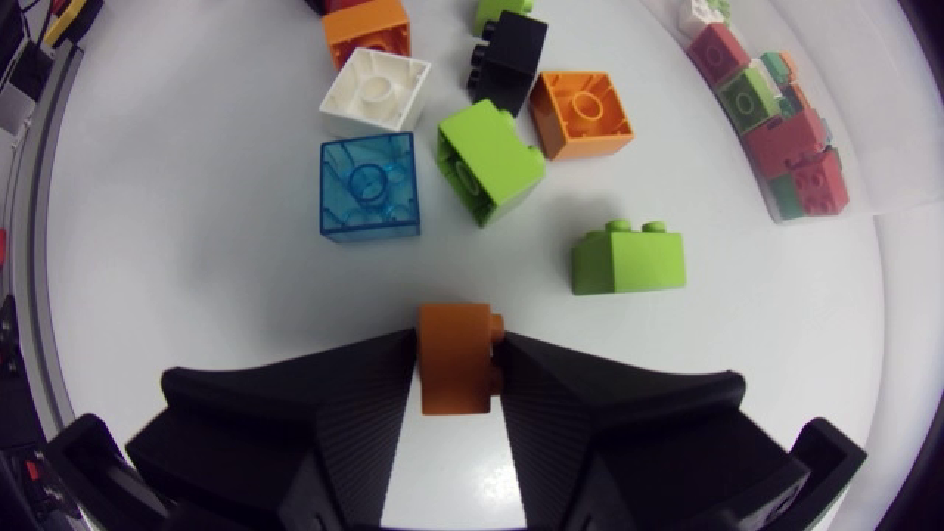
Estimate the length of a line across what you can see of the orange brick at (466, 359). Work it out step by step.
Physical size ≈ 2.0 cm
Edge pixels: (419, 359), (493, 359)
Size in the image = 493 − 419 = 74 px
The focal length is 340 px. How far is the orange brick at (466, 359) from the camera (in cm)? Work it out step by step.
Distance from the camera = focal length × physical size / size in the image = 340 × 2.0 / 74 = 9.2 cm
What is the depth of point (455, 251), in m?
0.12
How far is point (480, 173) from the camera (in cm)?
9.5
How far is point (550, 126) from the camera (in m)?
0.12
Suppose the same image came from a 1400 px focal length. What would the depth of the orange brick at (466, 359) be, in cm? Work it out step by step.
Distance from the camera = focal length × physical size / size in the image = 1400 × 2.0 / 74 = 37.8 cm
